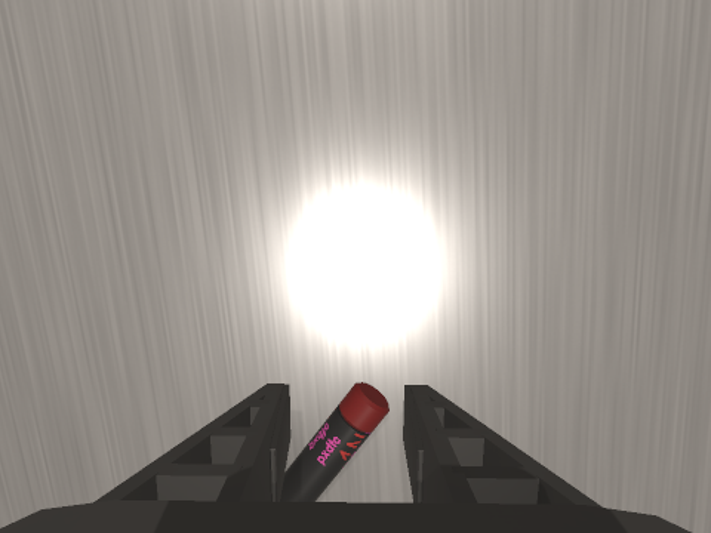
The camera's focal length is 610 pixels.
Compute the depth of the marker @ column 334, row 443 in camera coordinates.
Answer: Roughly 167 mm.
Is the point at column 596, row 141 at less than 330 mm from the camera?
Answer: Yes.
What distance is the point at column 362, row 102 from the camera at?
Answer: Roughly 155 mm.
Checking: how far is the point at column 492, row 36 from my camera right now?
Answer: Roughly 151 mm.
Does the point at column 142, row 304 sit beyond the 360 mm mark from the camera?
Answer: No.
